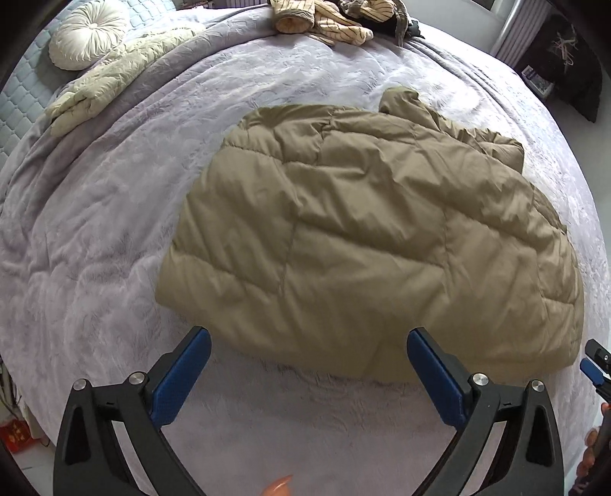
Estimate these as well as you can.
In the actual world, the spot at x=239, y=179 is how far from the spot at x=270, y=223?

About 5.1 centimetres apart.

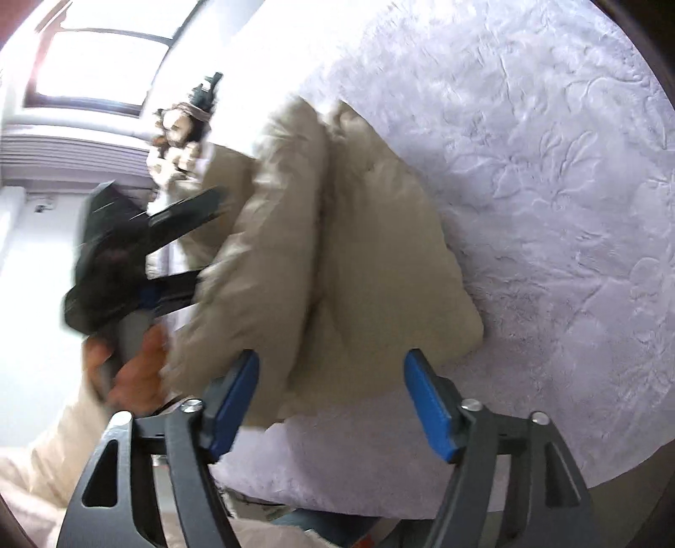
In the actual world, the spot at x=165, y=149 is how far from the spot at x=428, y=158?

About 118.2 centimetres apart.

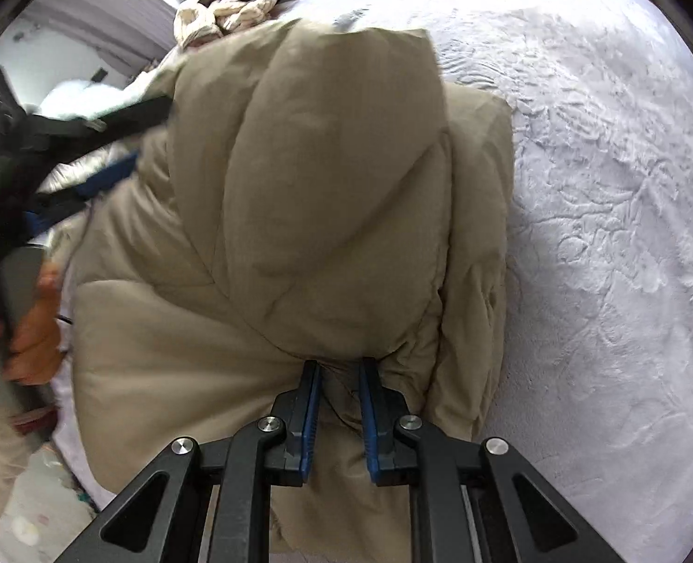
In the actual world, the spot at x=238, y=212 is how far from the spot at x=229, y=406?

About 7.9 centimetres apart.

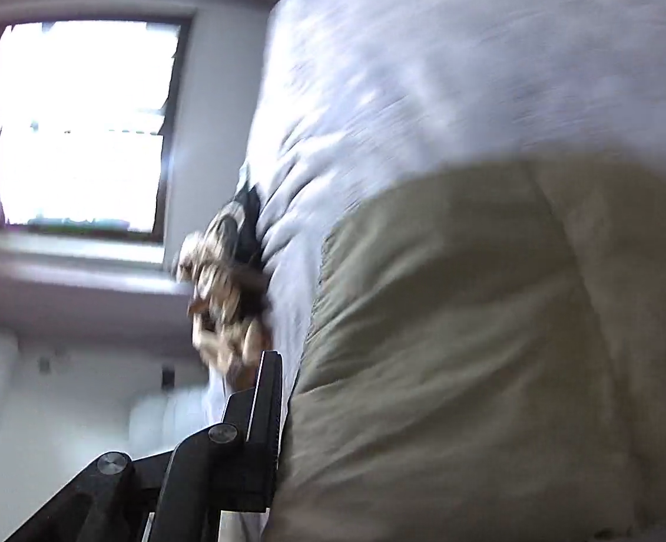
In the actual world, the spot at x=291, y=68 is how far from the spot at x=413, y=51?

About 49.6 centimetres apart.

